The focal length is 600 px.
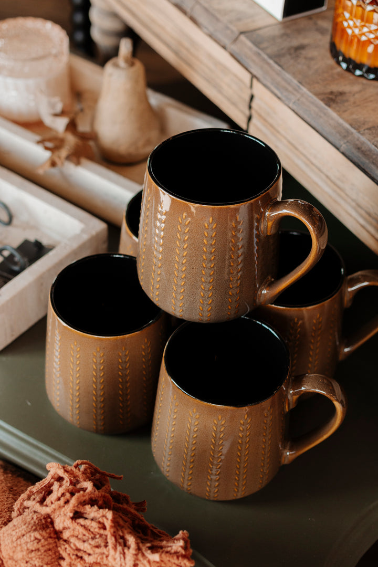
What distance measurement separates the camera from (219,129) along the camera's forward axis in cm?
42

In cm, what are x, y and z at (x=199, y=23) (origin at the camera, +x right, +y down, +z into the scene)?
(1, -25, 58)

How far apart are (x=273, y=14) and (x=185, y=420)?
15.9 inches

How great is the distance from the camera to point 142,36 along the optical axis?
0.70m

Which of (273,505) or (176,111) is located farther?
(176,111)

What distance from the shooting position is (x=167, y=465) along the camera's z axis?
43cm

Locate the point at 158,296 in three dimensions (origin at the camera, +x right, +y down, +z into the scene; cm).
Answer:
(-2, 1, 40)

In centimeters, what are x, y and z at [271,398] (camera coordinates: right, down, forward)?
(5, 7, 38)

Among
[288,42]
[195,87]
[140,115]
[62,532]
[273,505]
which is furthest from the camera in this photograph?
[195,87]

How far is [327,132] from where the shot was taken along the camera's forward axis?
0.47 m

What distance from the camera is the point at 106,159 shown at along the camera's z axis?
0.79 meters

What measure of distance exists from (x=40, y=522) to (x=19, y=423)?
5.6 inches

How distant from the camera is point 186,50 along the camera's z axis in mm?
626

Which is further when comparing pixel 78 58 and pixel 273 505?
pixel 78 58

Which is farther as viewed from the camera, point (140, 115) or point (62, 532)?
point (140, 115)

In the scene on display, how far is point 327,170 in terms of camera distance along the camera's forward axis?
1.58ft

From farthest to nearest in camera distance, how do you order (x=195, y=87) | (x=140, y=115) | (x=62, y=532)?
(x=195, y=87) → (x=140, y=115) → (x=62, y=532)

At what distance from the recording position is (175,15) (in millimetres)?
611

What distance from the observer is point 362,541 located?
0.43 m

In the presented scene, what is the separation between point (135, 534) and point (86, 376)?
0.12m

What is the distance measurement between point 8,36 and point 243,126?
0.45 meters

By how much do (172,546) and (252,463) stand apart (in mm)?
83

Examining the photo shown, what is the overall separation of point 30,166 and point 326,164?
39 centimetres
